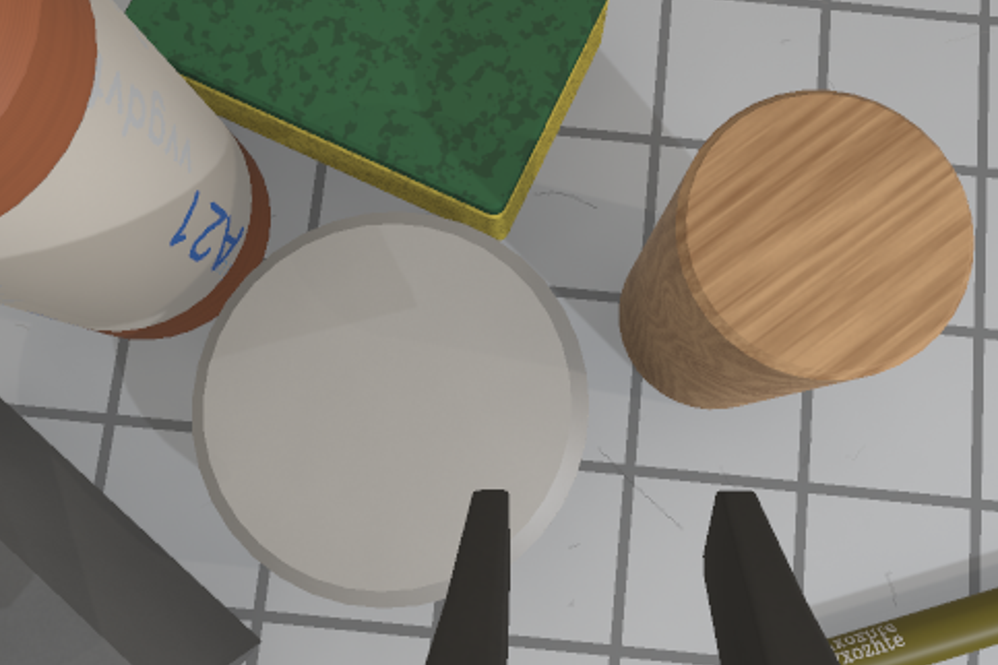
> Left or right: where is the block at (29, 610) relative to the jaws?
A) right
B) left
B) left
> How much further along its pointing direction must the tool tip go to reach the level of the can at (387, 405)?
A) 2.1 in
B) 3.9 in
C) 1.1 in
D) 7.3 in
A) 2.1 in
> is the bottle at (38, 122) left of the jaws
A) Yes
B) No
A) Yes
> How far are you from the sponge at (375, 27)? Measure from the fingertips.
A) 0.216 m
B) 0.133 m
B) 0.133 m
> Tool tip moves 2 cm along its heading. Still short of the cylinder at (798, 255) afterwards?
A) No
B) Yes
B) Yes
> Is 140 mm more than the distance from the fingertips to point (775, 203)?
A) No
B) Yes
B) Yes
